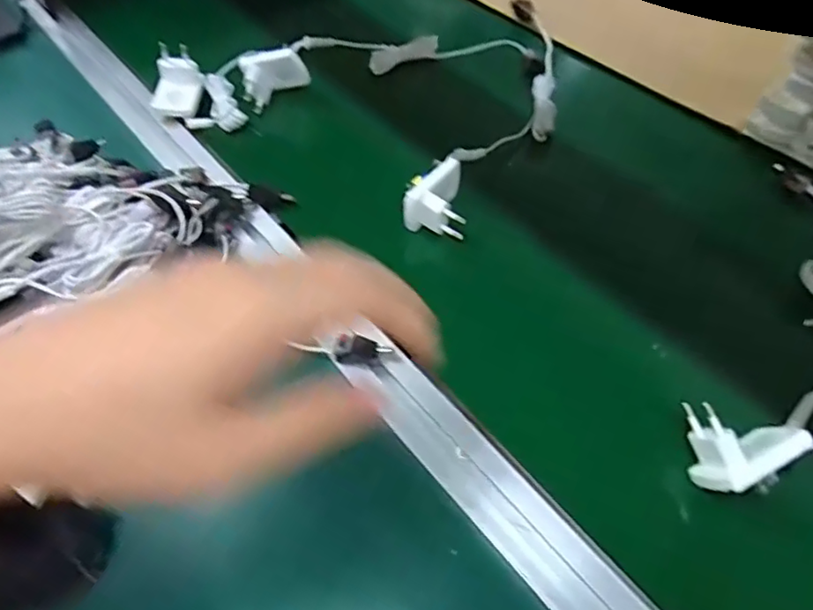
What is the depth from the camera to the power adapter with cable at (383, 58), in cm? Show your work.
Edges: (245, 96), (517, 42)
Actual size across the line of sight ≈ 27.2 cm
Apparent size = √((517 - 245)² + (96 - 42)²) = 277 px
Focal length ≈ 600 px
Depth = focal length × actual size / apparent size = 600 × 27.2 / 277 = 58.9 cm
